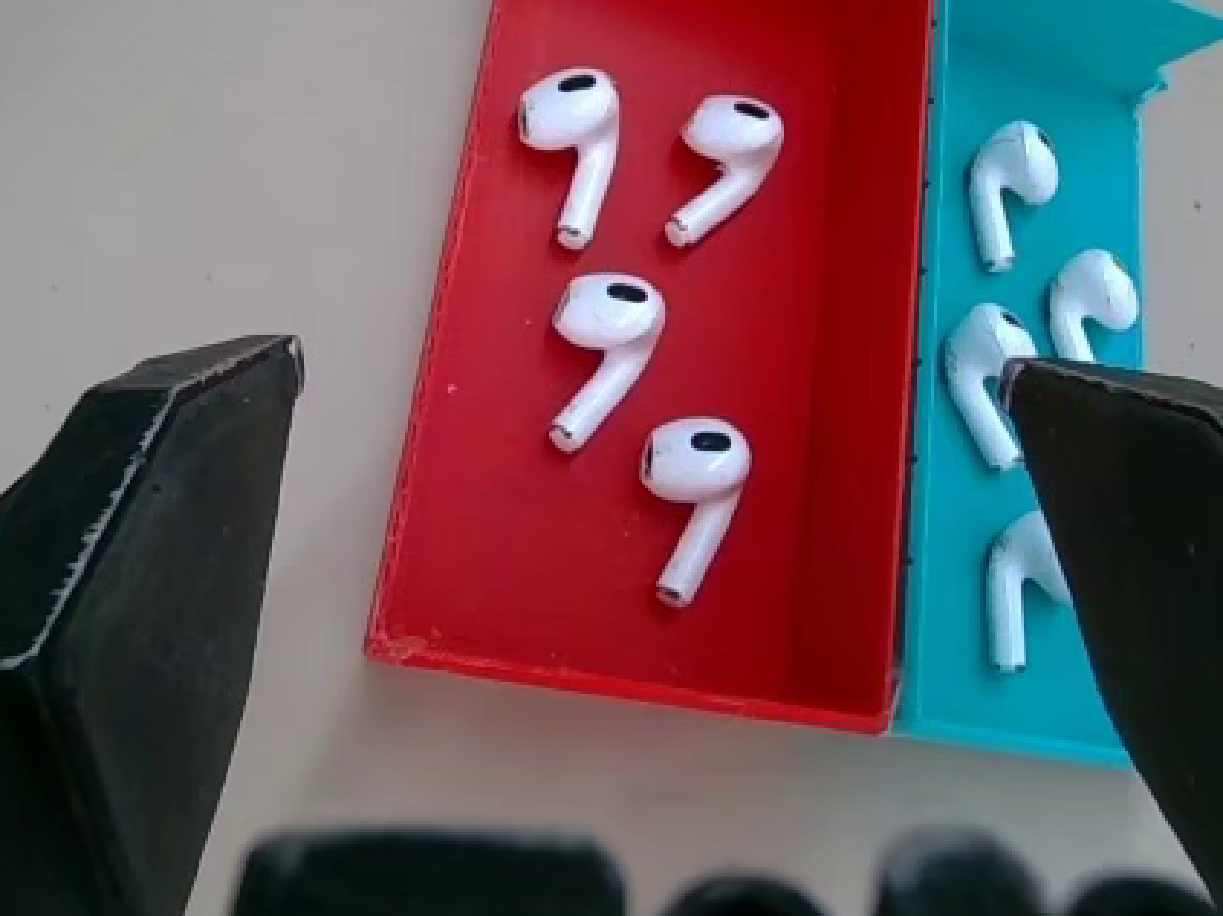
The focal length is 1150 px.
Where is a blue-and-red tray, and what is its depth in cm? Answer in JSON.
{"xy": [825, 53], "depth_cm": 23.5}
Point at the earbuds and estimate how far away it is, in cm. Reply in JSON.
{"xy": [637, 339], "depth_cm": 19.6}
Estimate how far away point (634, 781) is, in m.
0.182
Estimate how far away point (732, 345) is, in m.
0.209
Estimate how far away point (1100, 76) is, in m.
0.254
